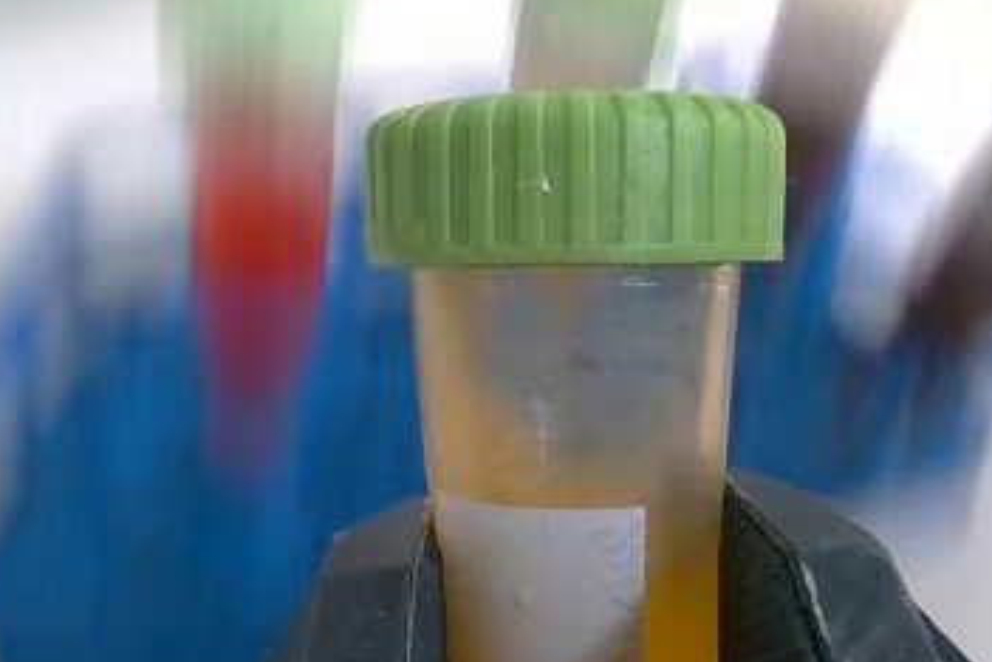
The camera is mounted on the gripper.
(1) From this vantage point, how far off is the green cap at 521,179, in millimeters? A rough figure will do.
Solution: approx. 77 millimetres
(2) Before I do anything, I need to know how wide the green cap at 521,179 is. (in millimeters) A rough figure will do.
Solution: approx. 12 millimetres
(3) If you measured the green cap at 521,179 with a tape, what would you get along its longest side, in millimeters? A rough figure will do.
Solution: approx. 31 millimetres
